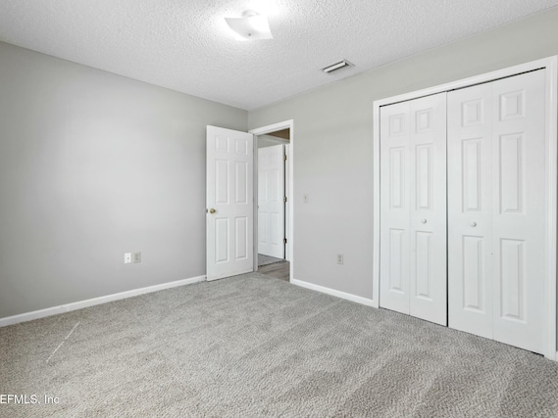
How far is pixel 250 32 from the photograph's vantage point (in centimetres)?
213

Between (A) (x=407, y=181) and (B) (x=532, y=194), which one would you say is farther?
(A) (x=407, y=181)

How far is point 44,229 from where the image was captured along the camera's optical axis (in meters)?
2.66

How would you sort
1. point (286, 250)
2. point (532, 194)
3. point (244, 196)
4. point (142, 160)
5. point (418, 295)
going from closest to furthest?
point (532, 194) → point (418, 295) → point (142, 160) → point (244, 196) → point (286, 250)

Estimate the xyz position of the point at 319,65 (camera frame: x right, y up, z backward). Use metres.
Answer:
(0.40, 1.44, -2.97)

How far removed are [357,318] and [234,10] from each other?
2744mm

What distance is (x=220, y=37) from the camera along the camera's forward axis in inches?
95.6

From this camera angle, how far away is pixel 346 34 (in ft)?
7.97

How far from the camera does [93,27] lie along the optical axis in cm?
226

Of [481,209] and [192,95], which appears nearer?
[481,209]

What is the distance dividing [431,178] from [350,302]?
58.8 inches

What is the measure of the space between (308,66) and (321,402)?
285 centimetres

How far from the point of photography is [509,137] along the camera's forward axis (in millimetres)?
2310

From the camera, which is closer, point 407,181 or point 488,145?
point 488,145

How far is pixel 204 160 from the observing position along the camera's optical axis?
3928 millimetres

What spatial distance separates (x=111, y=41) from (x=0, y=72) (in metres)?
0.98

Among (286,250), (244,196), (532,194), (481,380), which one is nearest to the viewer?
(481,380)

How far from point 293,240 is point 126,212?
6.68ft

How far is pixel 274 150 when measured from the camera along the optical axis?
554 centimetres

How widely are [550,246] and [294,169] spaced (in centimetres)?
252

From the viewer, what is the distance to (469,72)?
2501 mm

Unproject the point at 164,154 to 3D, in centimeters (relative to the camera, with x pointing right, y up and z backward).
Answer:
(-139, 66, -352)

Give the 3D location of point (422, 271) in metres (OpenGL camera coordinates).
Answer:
(1.32, -0.58, -2.80)
